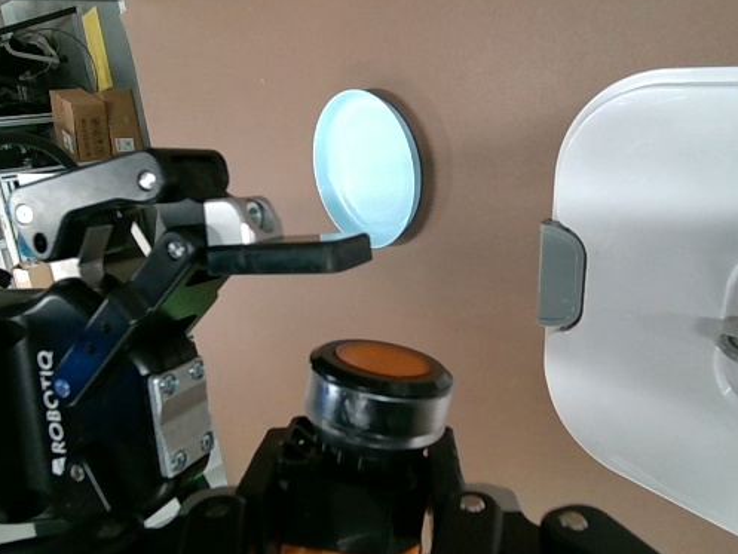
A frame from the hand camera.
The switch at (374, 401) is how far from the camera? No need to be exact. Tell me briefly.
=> 5 inches or so.
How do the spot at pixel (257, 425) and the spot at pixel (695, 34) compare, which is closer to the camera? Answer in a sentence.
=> It looks like the spot at pixel (695, 34) is nearer.
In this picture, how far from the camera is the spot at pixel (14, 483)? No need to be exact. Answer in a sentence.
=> Its depth is about 8 inches.
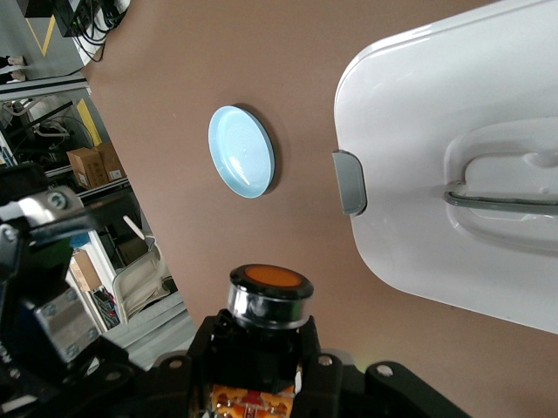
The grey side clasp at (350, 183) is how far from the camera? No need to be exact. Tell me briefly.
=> 13 inches or so.
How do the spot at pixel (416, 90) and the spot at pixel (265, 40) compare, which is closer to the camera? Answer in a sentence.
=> It looks like the spot at pixel (416, 90) is nearer.
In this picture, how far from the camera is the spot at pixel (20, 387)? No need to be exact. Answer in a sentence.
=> Its depth is about 10 inches.
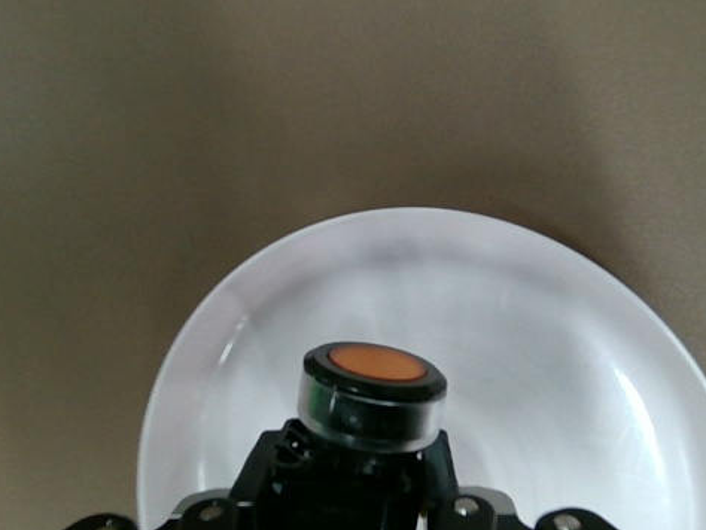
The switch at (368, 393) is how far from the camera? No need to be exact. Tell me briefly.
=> 5 inches or so.
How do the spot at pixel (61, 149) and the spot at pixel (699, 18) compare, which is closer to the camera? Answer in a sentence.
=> It looks like the spot at pixel (699, 18) is nearer.
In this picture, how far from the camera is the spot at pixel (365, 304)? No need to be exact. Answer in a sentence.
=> Its depth is about 7 inches.
